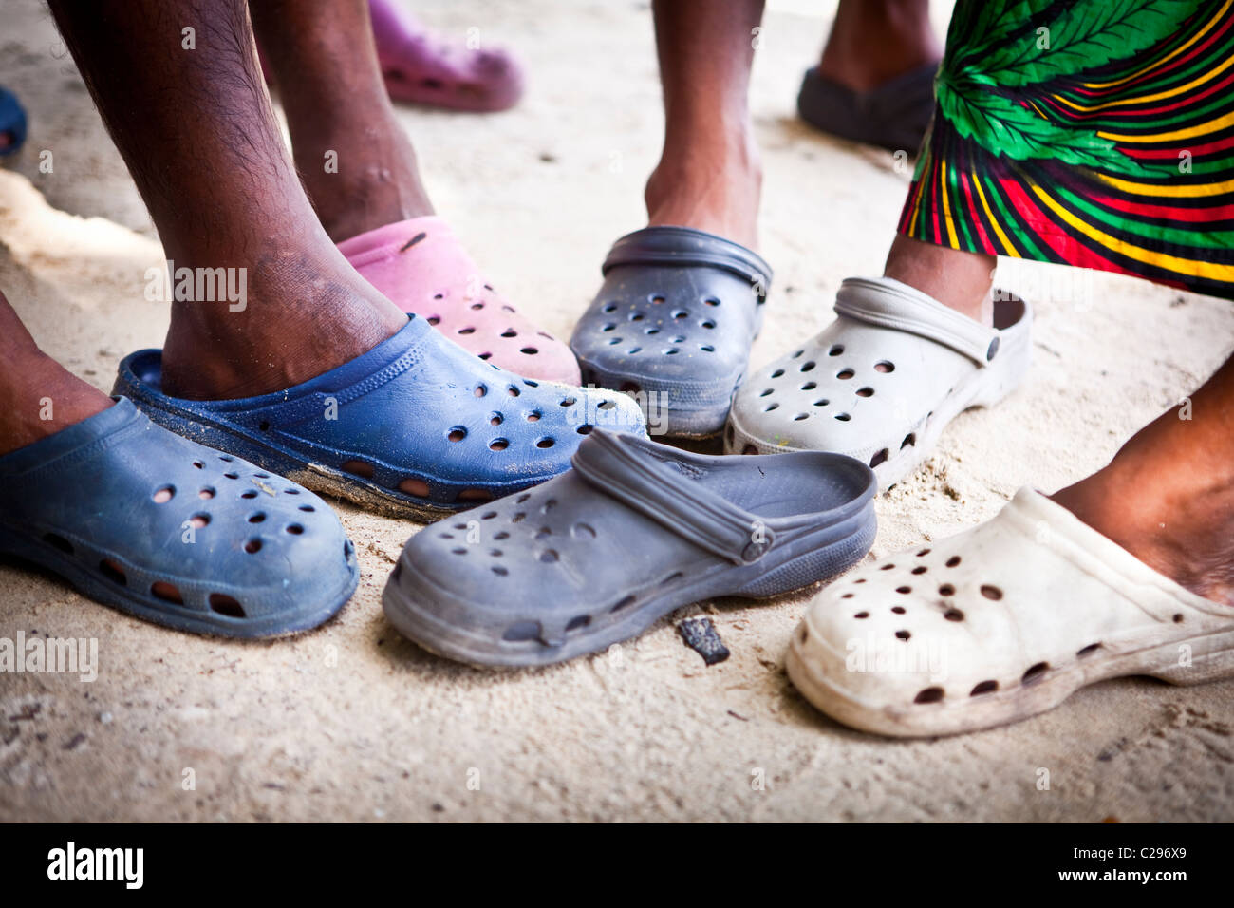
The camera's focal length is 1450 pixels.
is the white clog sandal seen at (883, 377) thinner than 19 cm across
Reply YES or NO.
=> YES.
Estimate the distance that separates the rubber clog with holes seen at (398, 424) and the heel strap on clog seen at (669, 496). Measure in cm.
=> About 16.1 cm.
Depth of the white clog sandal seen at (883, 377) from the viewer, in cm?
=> About 79.7 cm.
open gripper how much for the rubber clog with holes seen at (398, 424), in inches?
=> About 4.0 in.
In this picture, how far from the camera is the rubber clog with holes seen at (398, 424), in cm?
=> About 74.2 cm.
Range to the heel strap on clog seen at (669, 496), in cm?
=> About 66.5 cm.
